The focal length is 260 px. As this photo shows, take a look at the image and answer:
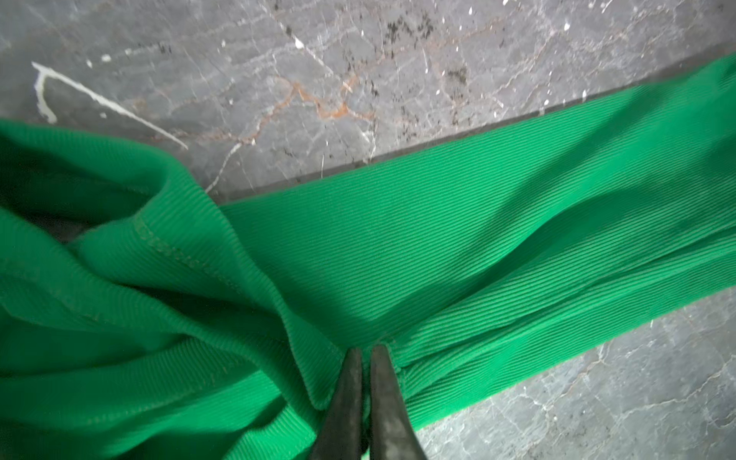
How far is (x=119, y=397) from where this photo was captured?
100 millimetres

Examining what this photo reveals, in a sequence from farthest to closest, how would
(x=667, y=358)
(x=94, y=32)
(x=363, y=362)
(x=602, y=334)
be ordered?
(x=667, y=358)
(x=602, y=334)
(x=94, y=32)
(x=363, y=362)

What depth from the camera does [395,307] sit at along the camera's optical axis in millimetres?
127

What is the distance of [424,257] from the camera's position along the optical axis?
13.4 centimetres

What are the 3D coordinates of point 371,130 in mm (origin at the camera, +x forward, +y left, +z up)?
(147, -2, 49)

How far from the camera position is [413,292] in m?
0.129

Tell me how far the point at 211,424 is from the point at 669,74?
14.14 inches

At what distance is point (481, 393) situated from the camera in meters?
0.145

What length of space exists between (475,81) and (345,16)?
0.282ft

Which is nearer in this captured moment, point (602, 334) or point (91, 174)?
point (91, 174)

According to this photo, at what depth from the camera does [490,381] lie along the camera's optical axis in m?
0.145

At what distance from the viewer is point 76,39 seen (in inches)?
4.76

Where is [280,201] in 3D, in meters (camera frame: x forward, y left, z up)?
(0.130, 0.044, 0.009)

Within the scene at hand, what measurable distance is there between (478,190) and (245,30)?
0.150 meters

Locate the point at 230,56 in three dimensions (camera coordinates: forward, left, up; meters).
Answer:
(0.134, 0.071, 0.080)

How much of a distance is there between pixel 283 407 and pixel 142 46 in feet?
0.573

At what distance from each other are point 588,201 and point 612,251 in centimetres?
3.0

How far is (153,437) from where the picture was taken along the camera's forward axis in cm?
10.8

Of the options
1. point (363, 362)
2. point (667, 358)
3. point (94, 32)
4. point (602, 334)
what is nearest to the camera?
point (363, 362)

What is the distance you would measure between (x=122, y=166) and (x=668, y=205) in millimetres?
295

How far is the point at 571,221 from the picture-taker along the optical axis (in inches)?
6.00

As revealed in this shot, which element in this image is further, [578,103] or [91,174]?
[578,103]

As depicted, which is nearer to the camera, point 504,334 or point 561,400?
point 504,334
